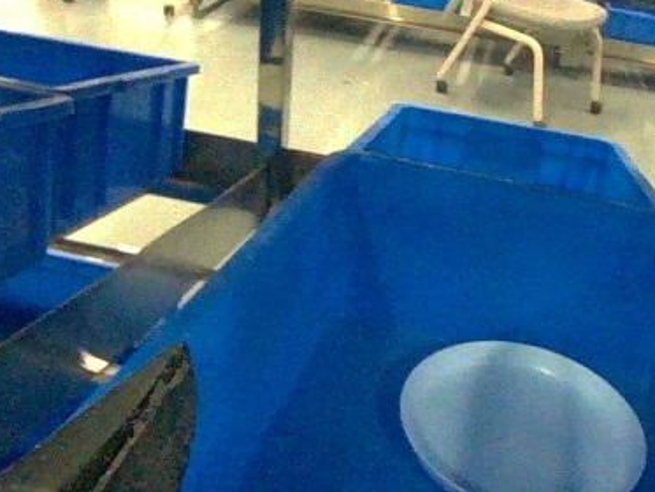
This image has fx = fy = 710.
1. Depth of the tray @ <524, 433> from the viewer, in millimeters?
537 millimeters.
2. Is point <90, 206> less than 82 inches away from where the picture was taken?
Yes.
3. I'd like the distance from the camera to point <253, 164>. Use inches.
43.5 inches.
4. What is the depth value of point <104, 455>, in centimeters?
8.1 centimeters.
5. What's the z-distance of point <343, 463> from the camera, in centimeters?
50.4 centimeters.
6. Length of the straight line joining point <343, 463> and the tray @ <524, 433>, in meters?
0.144 meters.
